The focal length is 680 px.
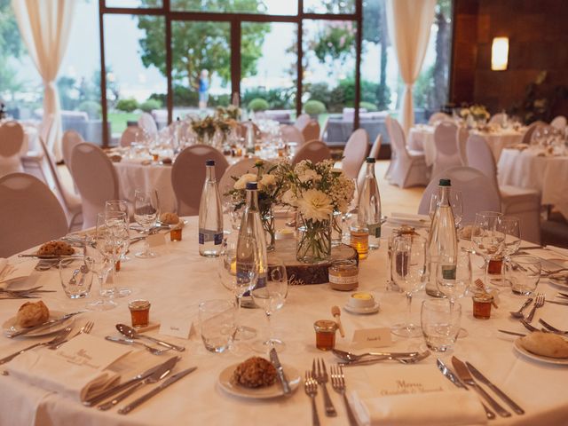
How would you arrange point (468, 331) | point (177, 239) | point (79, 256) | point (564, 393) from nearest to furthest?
point (564, 393) < point (468, 331) < point (79, 256) < point (177, 239)

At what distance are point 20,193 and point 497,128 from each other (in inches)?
292

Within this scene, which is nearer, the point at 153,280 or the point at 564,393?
the point at 564,393

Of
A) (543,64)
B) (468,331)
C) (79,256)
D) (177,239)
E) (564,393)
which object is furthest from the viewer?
(543,64)

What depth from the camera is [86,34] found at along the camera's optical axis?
11195 mm

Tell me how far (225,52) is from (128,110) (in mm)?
1910

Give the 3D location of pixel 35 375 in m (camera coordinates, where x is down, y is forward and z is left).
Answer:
(0.37, 1.53, 0.56)

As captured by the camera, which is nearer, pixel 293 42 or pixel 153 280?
pixel 153 280

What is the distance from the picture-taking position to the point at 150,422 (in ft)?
4.59

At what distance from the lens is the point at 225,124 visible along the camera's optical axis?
6316 millimetres

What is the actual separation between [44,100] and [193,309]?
9752mm

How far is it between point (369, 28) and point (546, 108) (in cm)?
337

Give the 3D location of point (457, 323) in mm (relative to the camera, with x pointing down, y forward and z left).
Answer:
(280, 1727, -439)

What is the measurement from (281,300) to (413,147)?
28.3 ft

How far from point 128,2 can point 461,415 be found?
10.7 metres

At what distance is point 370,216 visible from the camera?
2807 millimetres

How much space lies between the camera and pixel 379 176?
34.9ft

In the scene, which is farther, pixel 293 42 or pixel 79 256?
pixel 293 42

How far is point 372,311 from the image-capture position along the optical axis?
6.59 feet

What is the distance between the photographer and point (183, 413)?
142cm

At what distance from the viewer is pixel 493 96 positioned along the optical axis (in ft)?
39.4

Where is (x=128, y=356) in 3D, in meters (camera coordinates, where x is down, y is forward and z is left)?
(0.35, 1.68, 0.38)

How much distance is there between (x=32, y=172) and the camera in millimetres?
8250
